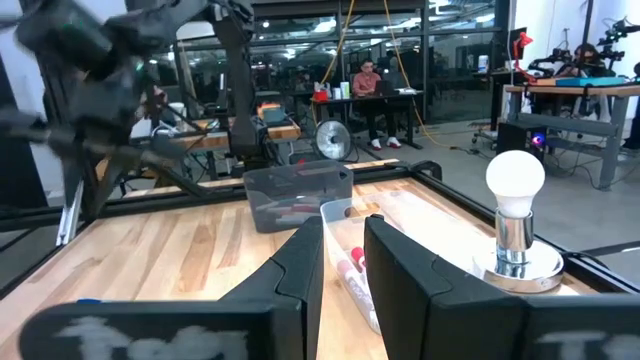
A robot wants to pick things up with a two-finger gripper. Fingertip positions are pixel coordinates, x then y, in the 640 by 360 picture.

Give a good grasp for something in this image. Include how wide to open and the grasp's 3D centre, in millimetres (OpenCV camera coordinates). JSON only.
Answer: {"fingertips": [[337, 287], [366, 279]], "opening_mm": 39, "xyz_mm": [42, 132, 405]}

